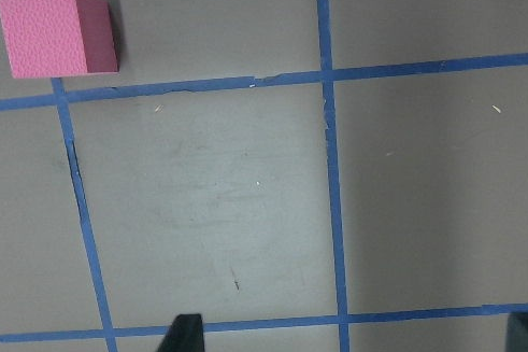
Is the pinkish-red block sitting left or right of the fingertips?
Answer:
left
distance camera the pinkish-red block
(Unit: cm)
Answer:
37.0
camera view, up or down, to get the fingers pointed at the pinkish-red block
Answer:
up
